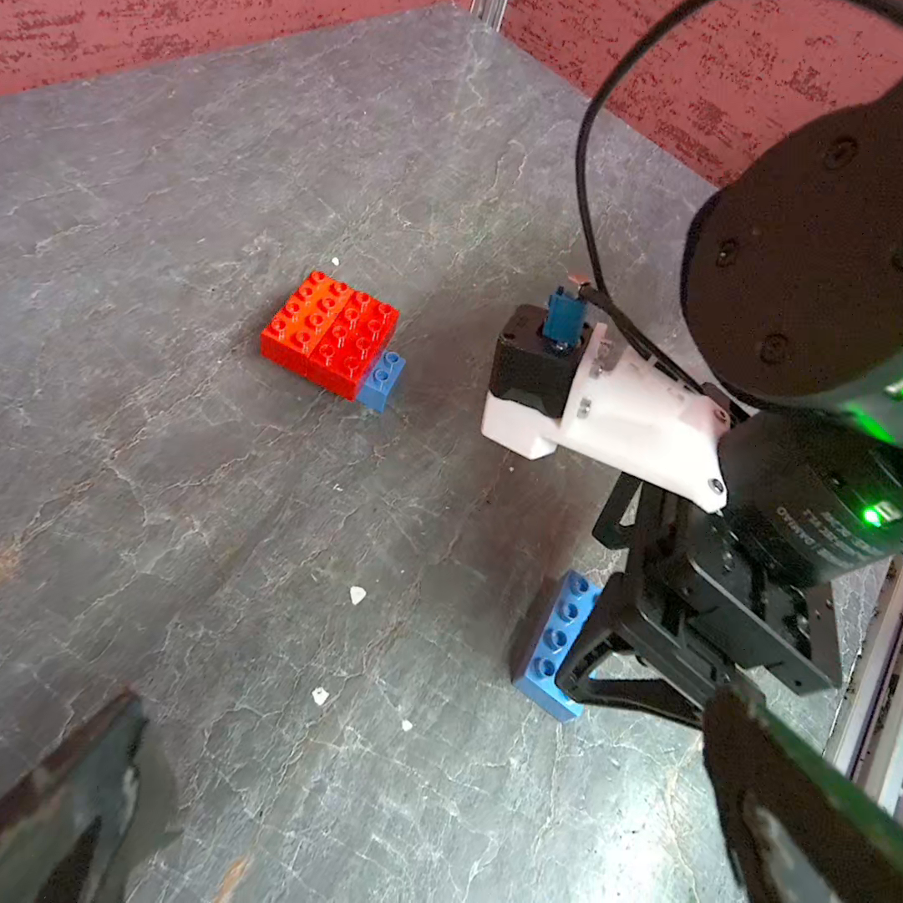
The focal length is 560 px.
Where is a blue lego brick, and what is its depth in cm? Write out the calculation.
Position in the image: (381, 378)
Edge pixels: (368, 406), (393, 352)
Size in the image = sqrt((393 - 368)**2 + (406 - 352)**2) = 60 px
Actual size ~ 3.7 cm
Depth = focal length * actual size / size in the image = 560 * 3.7 / 60 = 34.5 cm
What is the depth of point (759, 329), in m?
0.13
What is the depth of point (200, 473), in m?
0.32
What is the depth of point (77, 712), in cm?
24.3
